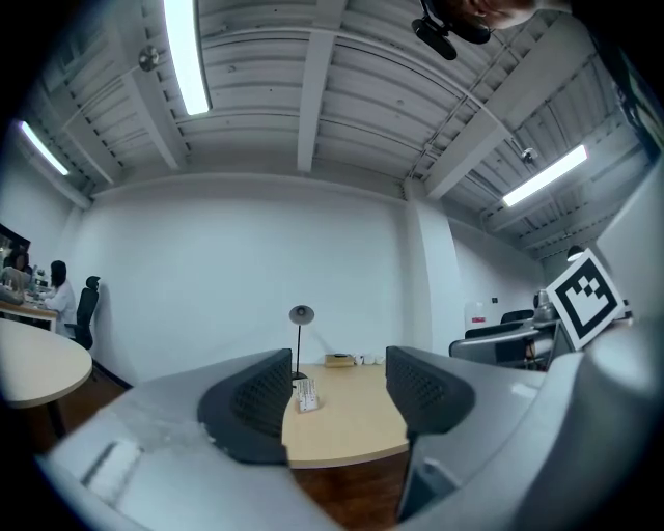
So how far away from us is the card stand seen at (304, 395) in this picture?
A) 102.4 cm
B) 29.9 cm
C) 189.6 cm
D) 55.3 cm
D
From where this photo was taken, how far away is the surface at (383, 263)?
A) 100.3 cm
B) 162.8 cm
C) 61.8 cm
B
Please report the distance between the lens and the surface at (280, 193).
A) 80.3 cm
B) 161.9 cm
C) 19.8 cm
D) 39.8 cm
B
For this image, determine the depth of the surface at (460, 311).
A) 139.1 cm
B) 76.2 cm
A
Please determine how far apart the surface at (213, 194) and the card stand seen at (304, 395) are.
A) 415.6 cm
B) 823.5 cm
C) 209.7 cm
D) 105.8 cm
C
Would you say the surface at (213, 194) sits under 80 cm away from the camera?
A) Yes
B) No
B
